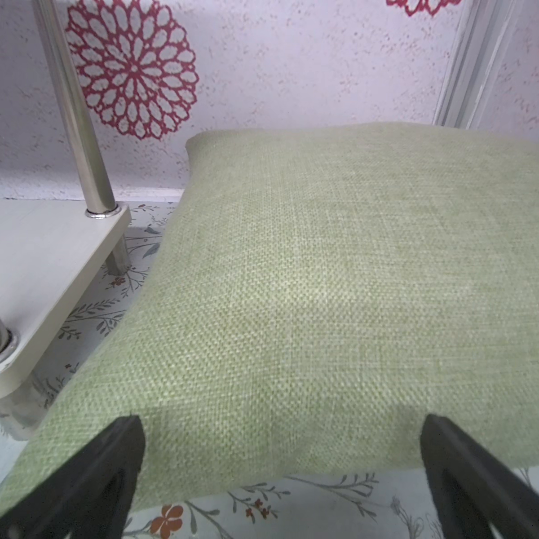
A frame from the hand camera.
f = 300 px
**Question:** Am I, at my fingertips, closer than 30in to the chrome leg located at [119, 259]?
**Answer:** yes

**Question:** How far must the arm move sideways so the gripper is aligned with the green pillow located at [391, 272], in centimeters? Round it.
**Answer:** right: 5cm

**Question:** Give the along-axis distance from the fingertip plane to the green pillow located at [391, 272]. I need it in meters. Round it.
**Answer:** 0.06m

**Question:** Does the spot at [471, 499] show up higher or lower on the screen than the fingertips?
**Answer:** lower

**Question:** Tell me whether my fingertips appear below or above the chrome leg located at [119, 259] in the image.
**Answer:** below

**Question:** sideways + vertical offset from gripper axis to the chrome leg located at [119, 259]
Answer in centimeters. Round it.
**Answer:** left: 17cm; down: 5cm

